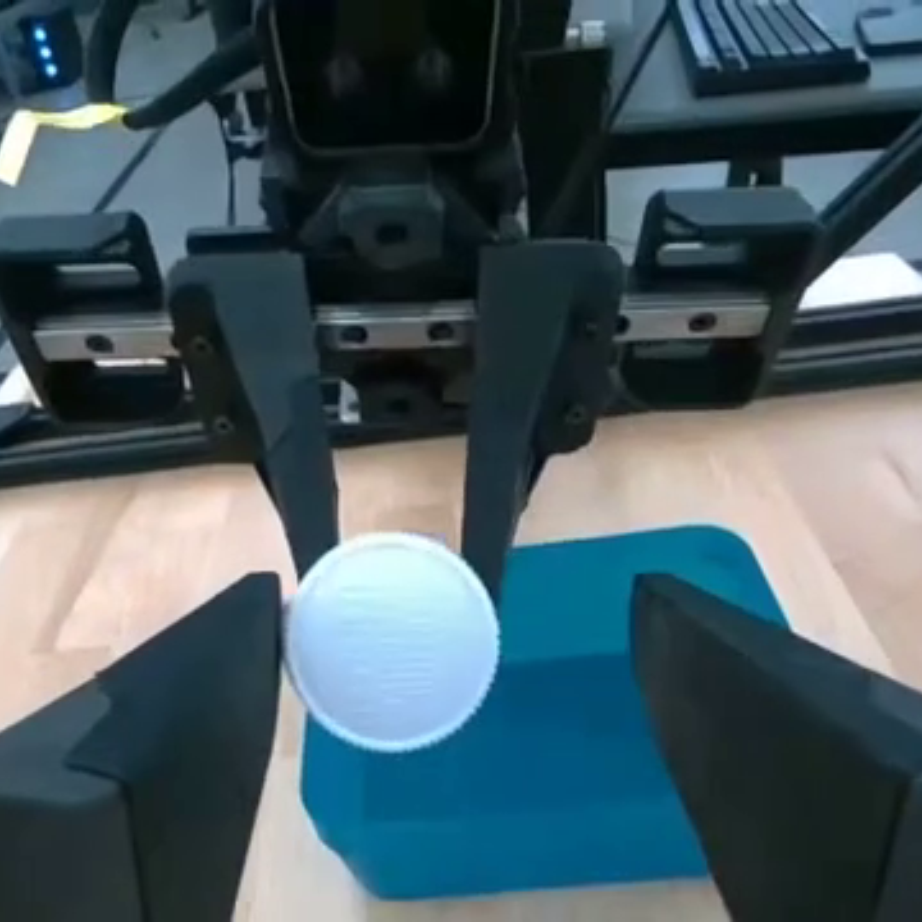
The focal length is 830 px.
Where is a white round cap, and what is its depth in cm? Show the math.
Pixel: (393, 618)
Edges: (391, 533), (391, 751)
Size in pixels = 751 - 533 = 218 px
Actual size ≈ 2.5 cm
Depth = focal length × actual size / size in pixels = 830 × 2.5 / 218 = 9.5 cm
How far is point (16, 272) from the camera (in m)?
0.178
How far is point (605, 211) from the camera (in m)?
0.863
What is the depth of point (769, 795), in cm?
7.5
